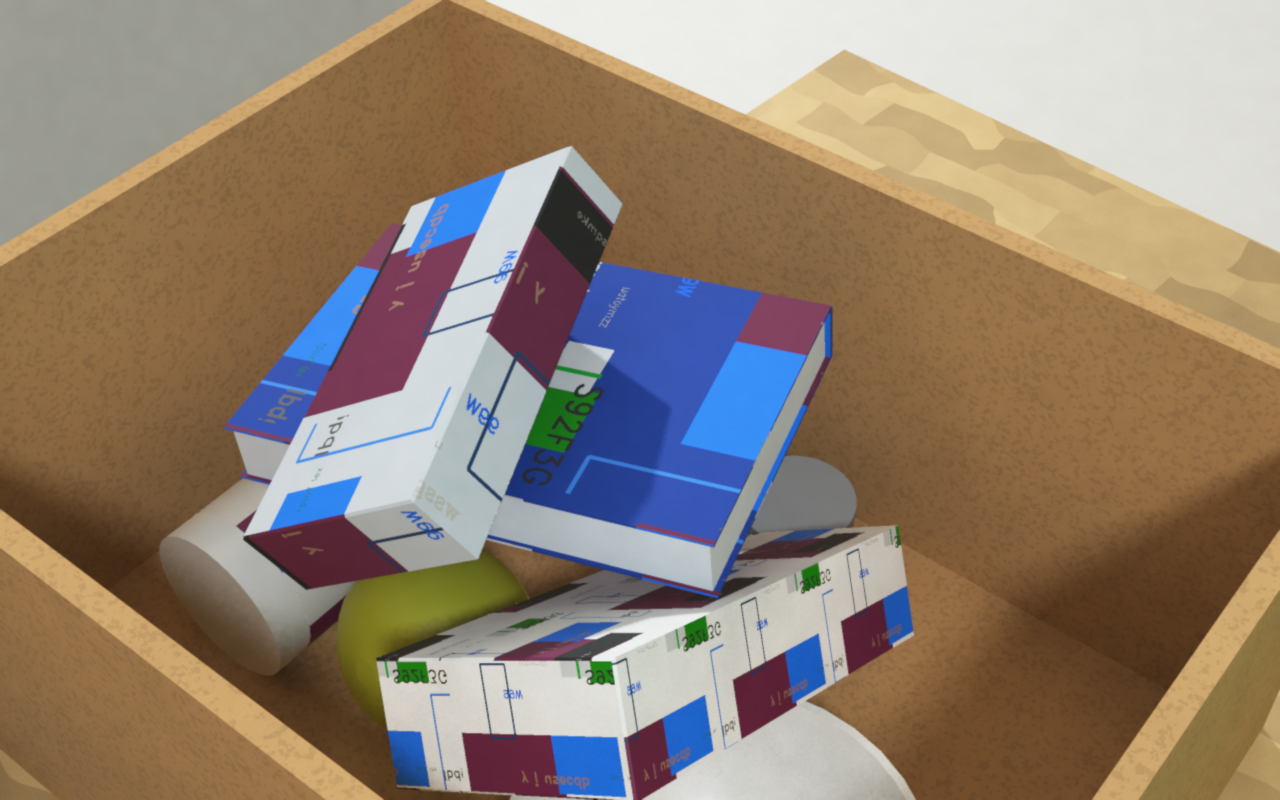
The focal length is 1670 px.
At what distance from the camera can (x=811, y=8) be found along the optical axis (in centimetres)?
226.2

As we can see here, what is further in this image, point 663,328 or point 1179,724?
point 663,328

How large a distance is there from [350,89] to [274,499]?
8.23 inches

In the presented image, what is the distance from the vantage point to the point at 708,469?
1.707 ft

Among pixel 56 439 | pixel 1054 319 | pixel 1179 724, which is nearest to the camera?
pixel 1179 724

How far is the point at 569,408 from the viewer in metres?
0.546

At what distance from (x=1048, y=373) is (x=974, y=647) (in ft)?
0.413

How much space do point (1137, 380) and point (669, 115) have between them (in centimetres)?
19.9

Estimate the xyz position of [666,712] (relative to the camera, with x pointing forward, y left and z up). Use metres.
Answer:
(0.468, -0.007, -0.088)

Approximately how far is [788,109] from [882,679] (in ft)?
1.261

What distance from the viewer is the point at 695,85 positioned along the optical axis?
2.132m

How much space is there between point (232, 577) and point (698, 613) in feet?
0.637

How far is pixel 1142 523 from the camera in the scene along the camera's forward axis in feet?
1.948

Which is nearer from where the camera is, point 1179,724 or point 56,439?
point 1179,724

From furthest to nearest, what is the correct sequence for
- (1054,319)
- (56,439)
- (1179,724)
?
1. (56,439)
2. (1054,319)
3. (1179,724)

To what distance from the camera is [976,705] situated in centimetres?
63.0

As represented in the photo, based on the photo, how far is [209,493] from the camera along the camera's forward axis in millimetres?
698

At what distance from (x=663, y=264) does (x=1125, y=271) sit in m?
0.262

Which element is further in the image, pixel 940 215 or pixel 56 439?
pixel 56 439

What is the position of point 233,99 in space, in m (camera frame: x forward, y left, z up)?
(1.094, 0.266, 0.197)

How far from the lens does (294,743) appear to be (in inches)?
16.64

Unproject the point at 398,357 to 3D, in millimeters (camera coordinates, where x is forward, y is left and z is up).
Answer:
(525, 76, 13)

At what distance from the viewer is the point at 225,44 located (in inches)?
42.02
